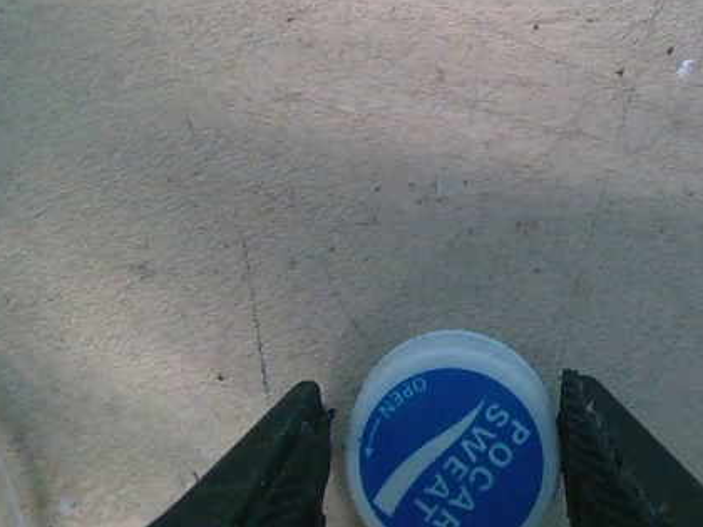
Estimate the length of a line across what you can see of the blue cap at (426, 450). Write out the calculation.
True size ~ 2.9 cm
Endpoints: (347, 450), (556, 450)
Size in pixels = 556 - 347 = 209 px
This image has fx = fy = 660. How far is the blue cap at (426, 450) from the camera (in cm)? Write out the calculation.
Depth = focal length * true size / size in pixels = 660 * 2.9 / 209 = 9.2 cm
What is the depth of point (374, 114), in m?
0.11
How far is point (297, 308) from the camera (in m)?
0.10
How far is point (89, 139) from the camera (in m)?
0.11
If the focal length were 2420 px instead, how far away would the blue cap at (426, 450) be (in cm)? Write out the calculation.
Depth = focal length * true size / size in pixels = 2420 * 2.9 / 209 = 33.6 cm
